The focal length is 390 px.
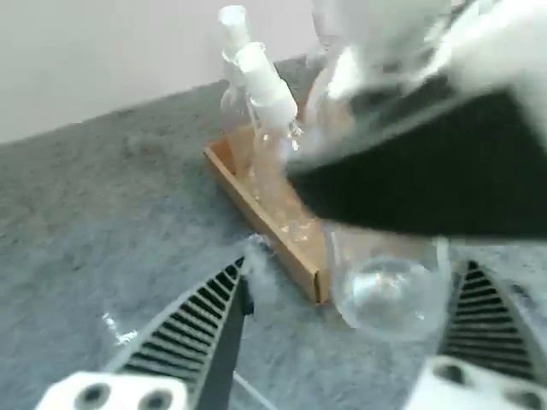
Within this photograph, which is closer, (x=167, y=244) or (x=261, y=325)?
(x=261, y=325)

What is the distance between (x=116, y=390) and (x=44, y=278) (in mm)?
266

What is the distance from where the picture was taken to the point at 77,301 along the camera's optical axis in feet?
0.92

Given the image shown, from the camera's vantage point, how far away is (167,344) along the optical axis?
8.9 cm

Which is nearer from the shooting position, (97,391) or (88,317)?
(97,391)

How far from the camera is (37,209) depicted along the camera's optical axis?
342mm

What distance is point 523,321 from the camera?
0.286ft

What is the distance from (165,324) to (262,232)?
19.5 cm

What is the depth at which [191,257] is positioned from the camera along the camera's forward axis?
0.29 m

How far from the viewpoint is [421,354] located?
22.8 centimetres

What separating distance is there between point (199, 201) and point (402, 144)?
0.28 meters

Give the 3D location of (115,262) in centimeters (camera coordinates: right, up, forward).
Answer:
(-12.0, -4.4, 29.6)

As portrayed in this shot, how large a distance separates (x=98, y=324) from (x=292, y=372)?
0.450 feet

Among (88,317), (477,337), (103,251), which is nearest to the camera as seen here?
(477,337)

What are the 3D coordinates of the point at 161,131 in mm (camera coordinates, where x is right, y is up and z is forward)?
(-113, 73, 389)

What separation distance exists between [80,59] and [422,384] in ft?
1.44

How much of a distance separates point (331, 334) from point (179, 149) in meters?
0.22

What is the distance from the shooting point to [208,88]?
42.7 cm

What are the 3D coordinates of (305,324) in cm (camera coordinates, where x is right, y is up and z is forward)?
(2.1, -7.7, 24.8)

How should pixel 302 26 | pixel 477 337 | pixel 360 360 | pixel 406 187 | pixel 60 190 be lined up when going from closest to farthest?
pixel 406 187, pixel 477 337, pixel 360 360, pixel 60 190, pixel 302 26

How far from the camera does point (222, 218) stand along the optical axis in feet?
1.02

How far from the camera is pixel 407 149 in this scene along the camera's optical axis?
0.06 metres

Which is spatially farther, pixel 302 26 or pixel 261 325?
pixel 302 26
